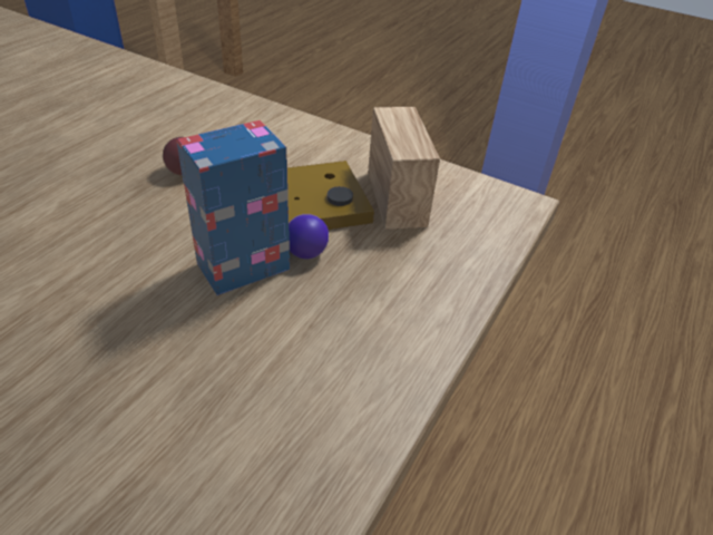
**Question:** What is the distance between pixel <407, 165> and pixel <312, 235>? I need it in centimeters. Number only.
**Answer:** 11.4

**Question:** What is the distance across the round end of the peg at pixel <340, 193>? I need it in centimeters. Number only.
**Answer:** 2.7

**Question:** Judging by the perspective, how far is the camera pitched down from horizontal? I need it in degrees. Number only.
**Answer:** 42

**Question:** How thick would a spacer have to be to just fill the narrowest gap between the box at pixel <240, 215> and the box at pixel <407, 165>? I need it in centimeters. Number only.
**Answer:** 11.6

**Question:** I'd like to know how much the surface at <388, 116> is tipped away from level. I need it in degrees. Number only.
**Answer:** 0

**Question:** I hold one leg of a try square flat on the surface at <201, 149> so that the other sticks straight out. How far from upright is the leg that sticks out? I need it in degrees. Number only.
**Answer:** 0

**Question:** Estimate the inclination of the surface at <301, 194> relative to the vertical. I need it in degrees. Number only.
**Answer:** 88

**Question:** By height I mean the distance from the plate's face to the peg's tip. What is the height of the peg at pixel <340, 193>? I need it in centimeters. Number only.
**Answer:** 0.6

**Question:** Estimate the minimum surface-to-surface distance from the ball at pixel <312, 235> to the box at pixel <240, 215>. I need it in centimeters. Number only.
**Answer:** 0.4

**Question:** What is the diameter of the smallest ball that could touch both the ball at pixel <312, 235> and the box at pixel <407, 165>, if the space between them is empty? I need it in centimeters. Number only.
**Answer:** 6.9

